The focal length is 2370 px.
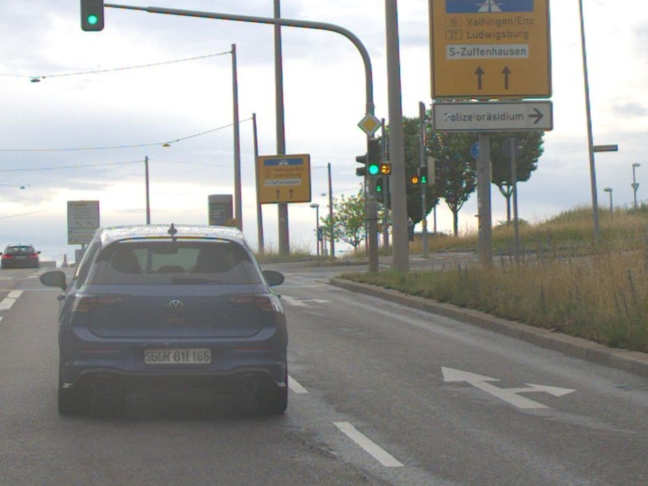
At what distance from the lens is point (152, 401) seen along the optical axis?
16.9 m

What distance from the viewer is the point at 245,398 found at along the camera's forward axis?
17026 millimetres

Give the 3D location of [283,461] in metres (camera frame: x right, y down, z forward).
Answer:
(-0.25, 1.35, 14.77)

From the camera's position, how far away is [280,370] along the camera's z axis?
1686 cm

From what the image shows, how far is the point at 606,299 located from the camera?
89.5 ft

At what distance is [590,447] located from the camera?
1554 cm

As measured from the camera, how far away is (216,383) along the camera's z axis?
55.0 feet

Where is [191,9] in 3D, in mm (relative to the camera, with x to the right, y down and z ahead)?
(-3006, -5269, 53789)

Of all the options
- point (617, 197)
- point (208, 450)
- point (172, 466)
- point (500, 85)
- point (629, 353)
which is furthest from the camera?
point (617, 197)

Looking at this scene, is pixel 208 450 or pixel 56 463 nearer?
pixel 56 463

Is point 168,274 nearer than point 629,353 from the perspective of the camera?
Yes

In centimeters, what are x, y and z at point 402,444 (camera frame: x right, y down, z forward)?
(53, 136, 1613)

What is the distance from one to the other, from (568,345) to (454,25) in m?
13.6

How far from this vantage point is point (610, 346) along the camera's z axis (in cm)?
2451

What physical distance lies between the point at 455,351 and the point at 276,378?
8.99 meters

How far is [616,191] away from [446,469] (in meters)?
60.2

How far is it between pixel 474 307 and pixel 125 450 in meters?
18.7

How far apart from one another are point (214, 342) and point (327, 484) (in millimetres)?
3433

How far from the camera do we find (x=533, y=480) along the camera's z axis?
13.8 meters

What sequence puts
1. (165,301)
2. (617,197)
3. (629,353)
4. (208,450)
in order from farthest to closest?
(617,197) → (629,353) → (165,301) → (208,450)

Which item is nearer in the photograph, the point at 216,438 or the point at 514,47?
the point at 216,438

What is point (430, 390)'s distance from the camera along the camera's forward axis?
20.4 metres

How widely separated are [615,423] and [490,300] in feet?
54.7
